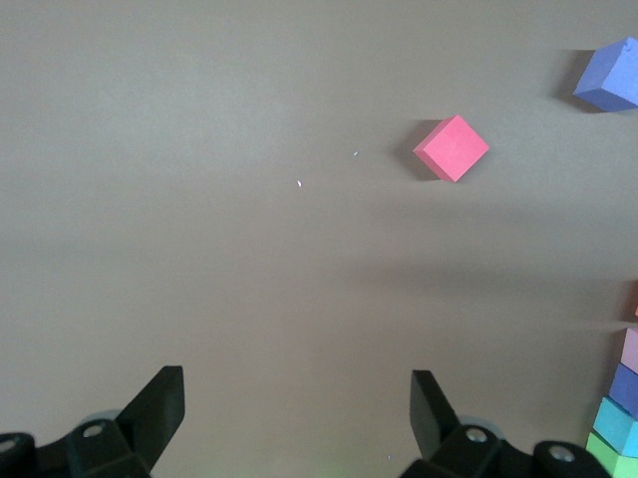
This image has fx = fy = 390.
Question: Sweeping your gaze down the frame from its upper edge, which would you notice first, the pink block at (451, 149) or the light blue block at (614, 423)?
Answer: the pink block

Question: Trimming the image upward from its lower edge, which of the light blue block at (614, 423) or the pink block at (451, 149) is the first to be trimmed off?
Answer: the light blue block

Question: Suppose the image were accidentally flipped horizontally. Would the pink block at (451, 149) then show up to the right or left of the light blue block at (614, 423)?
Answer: right

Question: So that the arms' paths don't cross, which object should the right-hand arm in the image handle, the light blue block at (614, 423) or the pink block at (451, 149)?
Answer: the light blue block

